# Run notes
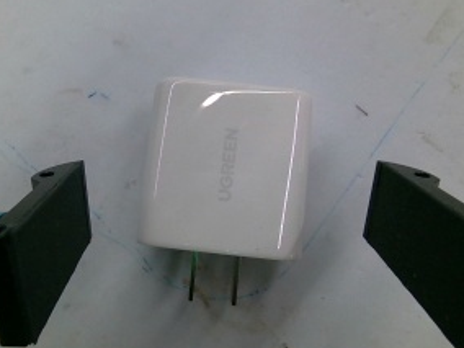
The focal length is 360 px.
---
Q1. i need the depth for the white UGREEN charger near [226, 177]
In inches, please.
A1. 3.8 inches.

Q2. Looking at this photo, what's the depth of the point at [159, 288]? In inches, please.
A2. 4.6 inches.

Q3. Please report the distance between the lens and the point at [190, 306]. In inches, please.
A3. 4.6 inches.

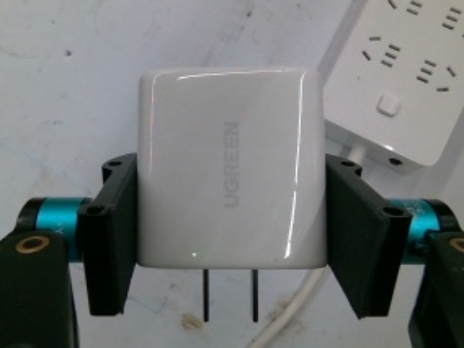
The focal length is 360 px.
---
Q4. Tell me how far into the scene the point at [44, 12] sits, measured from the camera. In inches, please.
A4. 11.2 inches.

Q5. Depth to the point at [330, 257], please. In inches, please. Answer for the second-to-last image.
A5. 4.9 inches.

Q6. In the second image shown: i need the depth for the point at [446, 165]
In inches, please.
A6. 10.7 inches.

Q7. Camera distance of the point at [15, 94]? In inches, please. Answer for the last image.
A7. 10.8 inches.

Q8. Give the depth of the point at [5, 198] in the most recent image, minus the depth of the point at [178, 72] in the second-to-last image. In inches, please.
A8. 5.2 inches.

